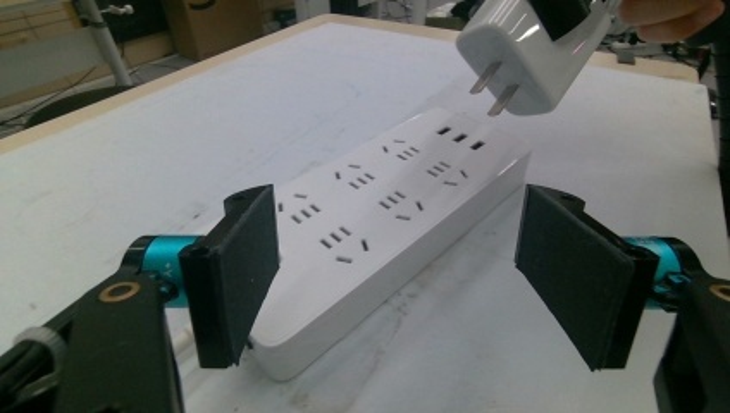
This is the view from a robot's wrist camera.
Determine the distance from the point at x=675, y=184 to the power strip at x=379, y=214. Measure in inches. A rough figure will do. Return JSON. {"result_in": 9}
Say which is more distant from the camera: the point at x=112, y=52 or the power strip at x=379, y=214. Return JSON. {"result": "point at x=112, y=52"}
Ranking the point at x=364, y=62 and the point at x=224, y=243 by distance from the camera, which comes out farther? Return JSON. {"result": "point at x=364, y=62"}
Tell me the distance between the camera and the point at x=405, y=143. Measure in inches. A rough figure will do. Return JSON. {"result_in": 10}
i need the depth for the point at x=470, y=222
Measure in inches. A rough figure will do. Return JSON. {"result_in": 9}
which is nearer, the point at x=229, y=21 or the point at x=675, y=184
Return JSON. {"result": "point at x=675, y=184"}
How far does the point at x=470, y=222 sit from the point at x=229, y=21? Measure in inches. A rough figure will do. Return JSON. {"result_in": 117}
